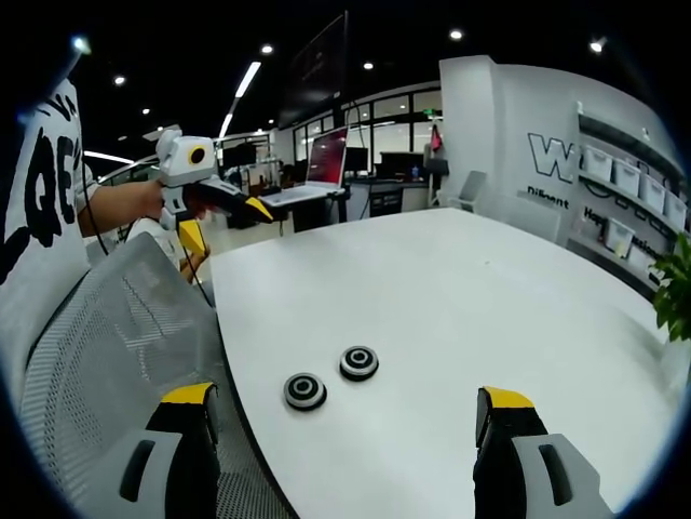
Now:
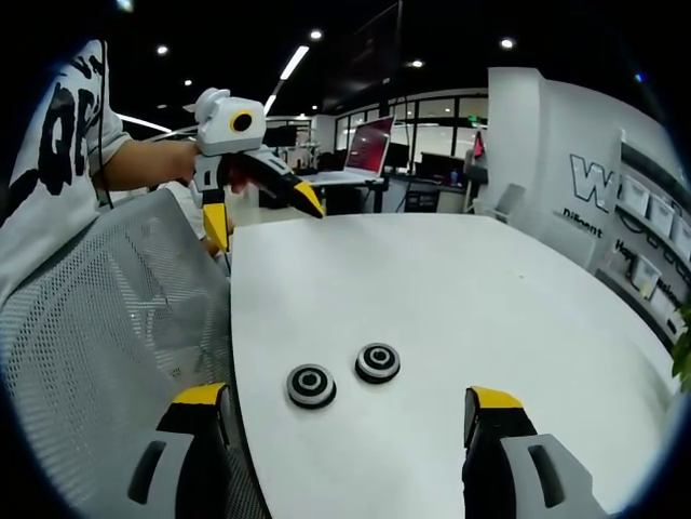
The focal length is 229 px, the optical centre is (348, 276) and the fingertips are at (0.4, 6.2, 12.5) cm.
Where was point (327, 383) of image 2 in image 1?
[318, 387]
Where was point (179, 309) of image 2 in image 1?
[175, 341]
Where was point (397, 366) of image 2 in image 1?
[376, 363]
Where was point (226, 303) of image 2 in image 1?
[216, 331]
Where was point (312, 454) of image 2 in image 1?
[316, 449]
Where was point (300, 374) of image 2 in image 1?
[294, 382]
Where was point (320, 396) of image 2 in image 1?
[313, 399]
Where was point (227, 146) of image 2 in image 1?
[186, 177]
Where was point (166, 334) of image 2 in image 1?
[169, 366]
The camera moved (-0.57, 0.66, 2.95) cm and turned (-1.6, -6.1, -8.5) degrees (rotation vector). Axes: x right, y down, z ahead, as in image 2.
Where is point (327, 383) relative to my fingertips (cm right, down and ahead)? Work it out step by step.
Match in image 1: (318, 387)
Lens distortion: too large to triangulate
Depth ≈ 18.4 cm
Right of the camera ≈ -1.8 cm
Down from the camera ≈ 9.4 cm
Offset = (right, down, depth) - fingertips = (-1.8, 9.4, 18.4) - (0.4, 6.2, 12.5) = (-2.2, 3.2, 5.9) cm
Would the fingertips close on that exact spot? no
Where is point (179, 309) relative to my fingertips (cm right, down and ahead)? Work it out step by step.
Match in image 1: (175, 341)
Lens distortion: too large to triangulate
Depth ≈ 19.8 cm
Right of the camera ≈ -18.3 cm
Down from the camera ≈ 3.6 cm
Offset = (right, down, depth) - fingertips = (-18.3, 3.6, 19.8) - (0.4, 6.2, 12.5) = (-18.7, -2.6, 7.3) cm
Would the fingertips close on that exact spot? no
